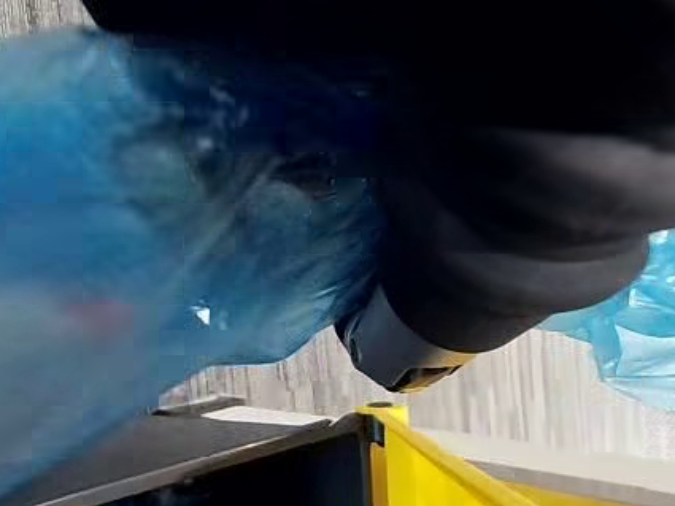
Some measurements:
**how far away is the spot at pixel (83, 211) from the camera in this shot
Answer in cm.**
10.9cm.

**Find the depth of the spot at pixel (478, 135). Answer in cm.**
6.4cm.

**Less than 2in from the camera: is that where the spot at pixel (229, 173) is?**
No.

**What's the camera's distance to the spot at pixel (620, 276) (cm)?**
7.7cm.

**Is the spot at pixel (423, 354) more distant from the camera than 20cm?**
No.

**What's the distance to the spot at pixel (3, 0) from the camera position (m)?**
0.701m.

